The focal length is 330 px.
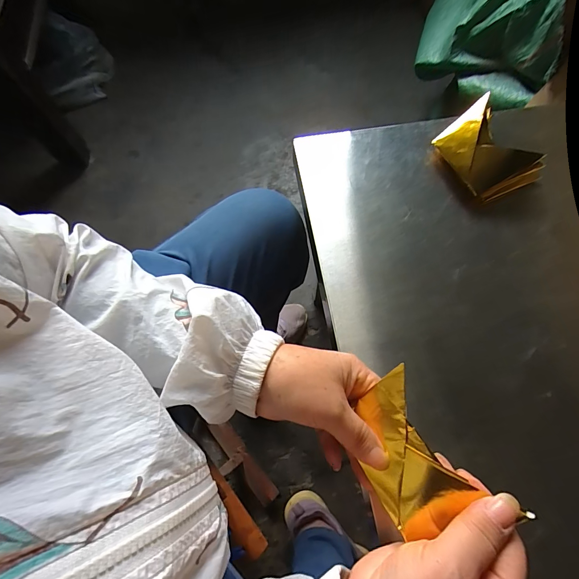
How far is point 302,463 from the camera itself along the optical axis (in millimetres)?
681

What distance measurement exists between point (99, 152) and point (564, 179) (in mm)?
1281

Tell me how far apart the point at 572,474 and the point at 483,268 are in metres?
0.19

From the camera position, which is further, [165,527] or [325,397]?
[325,397]

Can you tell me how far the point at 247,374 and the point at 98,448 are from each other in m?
0.09

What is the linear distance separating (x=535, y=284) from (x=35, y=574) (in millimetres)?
416

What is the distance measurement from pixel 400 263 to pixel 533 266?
138 millimetres

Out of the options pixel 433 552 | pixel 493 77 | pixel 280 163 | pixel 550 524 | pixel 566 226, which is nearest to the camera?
pixel 433 552

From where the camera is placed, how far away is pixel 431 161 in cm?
39.2

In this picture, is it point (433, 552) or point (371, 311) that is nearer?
point (433, 552)

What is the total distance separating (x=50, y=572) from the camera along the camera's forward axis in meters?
0.12

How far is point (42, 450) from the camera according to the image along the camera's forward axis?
0.14 m

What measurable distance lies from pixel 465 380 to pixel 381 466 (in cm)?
12.8

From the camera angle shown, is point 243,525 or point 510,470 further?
point 243,525

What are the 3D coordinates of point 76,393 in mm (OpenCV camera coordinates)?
(-108, 53, 166)

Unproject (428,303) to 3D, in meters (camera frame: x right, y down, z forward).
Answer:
(0.137, 0.013, 0.323)

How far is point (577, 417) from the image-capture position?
28.7cm

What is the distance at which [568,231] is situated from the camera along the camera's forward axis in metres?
0.35

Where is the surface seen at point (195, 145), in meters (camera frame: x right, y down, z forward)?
(-0.335, -0.515, 1.167)

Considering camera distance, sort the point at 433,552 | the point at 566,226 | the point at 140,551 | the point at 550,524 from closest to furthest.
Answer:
the point at 140,551 < the point at 433,552 < the point at 550,524 < the point at 566,226

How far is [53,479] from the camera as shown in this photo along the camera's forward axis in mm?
141

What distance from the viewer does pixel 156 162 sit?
108.6 centimetres

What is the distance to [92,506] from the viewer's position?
0.14 m
